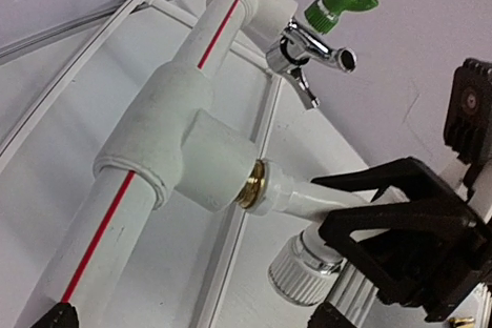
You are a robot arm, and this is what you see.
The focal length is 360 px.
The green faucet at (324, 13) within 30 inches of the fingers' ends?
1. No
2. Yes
2
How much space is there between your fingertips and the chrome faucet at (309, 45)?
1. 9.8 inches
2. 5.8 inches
1
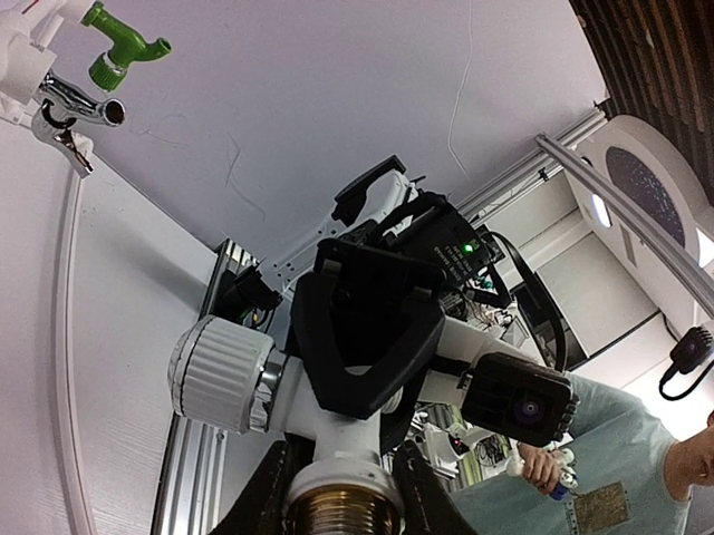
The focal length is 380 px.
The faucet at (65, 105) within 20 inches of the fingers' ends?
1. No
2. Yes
2
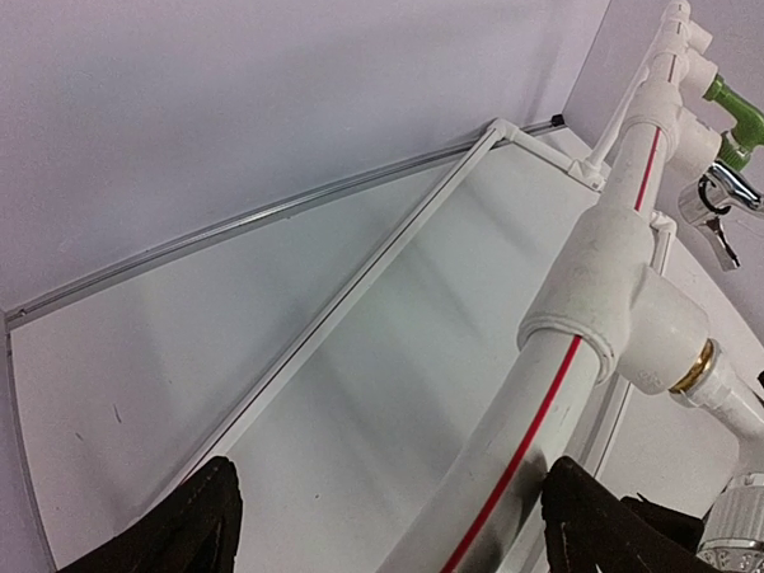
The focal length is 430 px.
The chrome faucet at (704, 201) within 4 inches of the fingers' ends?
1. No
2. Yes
1
